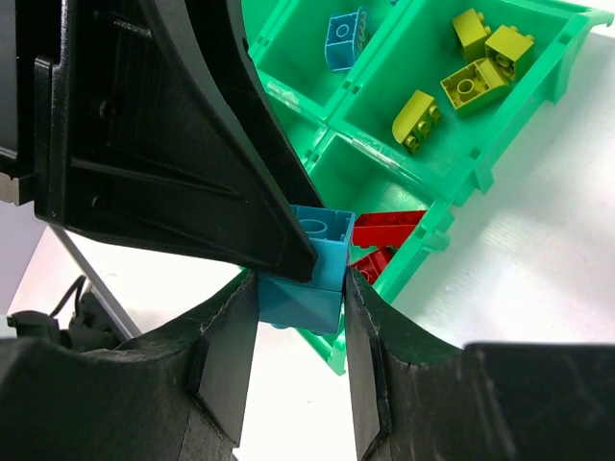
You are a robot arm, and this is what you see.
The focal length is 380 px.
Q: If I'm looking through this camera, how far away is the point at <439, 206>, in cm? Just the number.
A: 26
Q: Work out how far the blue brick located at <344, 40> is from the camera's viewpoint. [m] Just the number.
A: 0.37
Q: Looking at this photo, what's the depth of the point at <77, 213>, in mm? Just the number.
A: 114
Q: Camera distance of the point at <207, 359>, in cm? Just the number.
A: 8
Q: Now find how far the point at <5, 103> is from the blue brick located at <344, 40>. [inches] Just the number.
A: 13
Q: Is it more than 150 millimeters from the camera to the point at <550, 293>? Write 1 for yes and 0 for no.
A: 1
